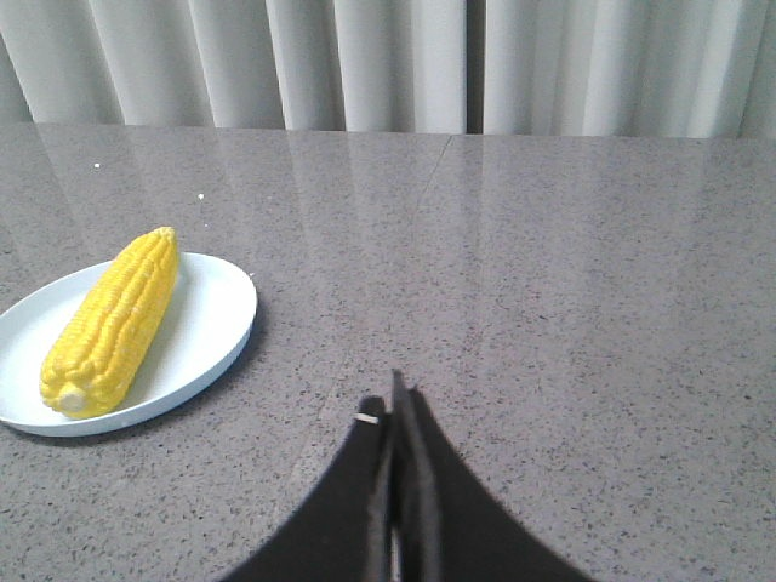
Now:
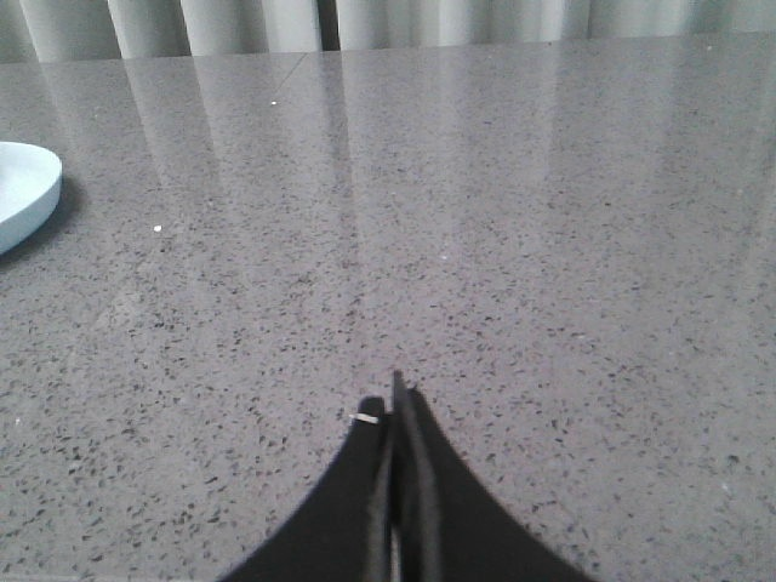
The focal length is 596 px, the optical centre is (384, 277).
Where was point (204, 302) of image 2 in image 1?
hidden
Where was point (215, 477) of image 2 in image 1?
out of view
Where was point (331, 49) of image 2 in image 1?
[475, 130]
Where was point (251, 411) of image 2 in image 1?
out of view
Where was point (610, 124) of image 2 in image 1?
[755, 274]
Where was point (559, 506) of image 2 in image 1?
out of view
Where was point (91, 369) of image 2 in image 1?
hidden
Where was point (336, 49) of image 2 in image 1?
[479, 131]
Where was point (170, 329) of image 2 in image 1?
hidden
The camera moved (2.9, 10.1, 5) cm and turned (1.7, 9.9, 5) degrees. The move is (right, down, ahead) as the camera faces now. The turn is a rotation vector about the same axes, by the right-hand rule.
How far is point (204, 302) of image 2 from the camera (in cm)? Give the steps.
Same point in image 1: hidden, so can't triangulate
Estimated depth: about 26.3 cm
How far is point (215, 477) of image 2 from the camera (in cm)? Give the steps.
Same point in image 1: out of view, so can't triangulate
Estimated depth: about 18.2 cm
